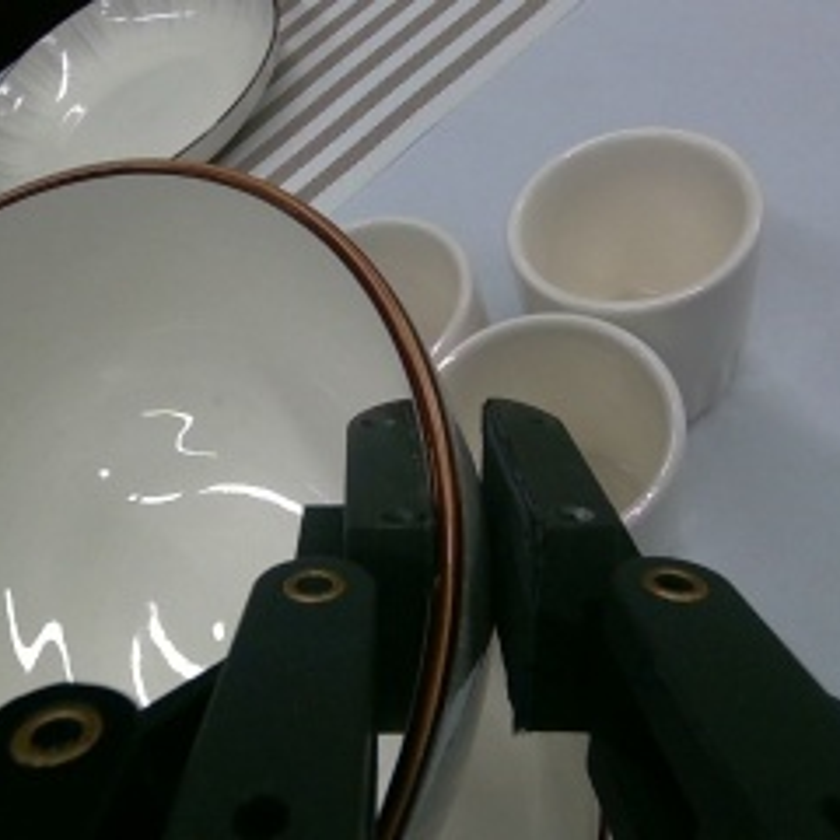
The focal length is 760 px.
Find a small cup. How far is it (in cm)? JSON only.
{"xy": [631, 222], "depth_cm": 22.9}
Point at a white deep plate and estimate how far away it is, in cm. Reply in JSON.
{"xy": [138, 82], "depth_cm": 43.4}
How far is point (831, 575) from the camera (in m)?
0.202
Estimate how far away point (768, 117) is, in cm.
28.4
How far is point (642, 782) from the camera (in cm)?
6.4
